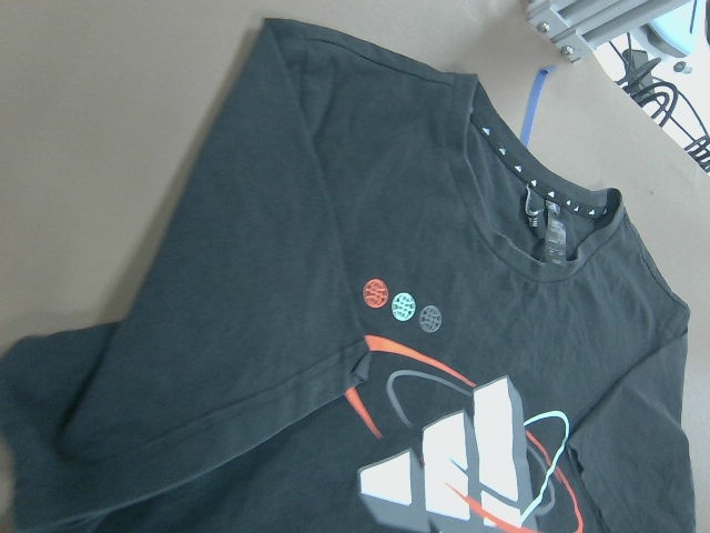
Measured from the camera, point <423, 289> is 34 cm away.
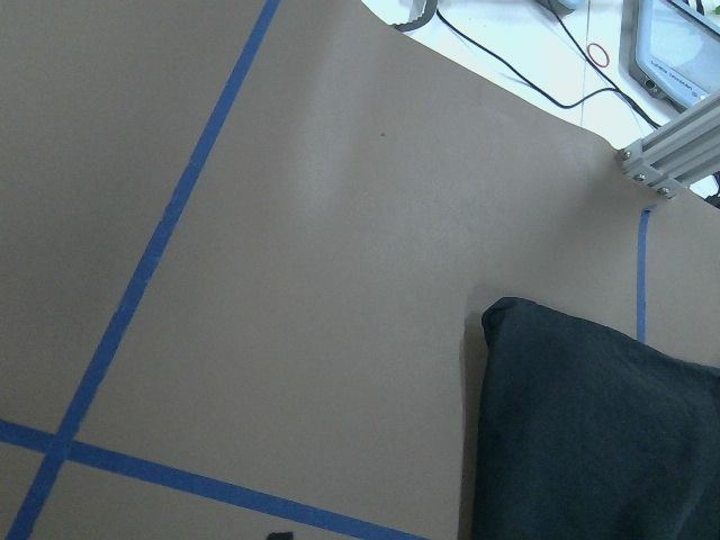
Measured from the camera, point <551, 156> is 49 cm away.
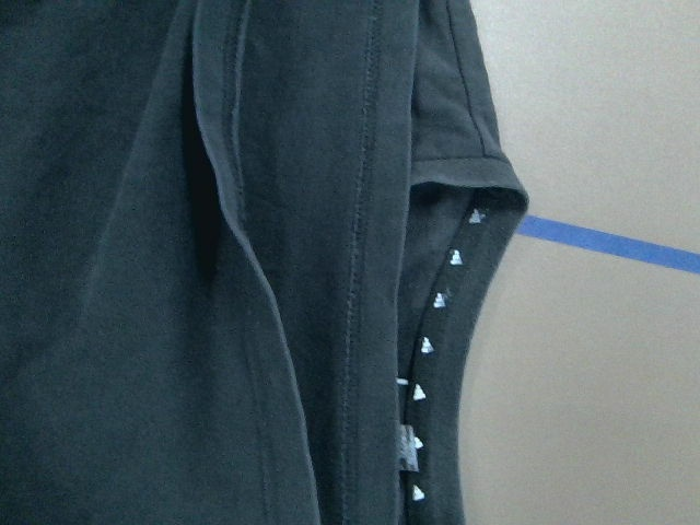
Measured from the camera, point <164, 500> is 19 cm away.
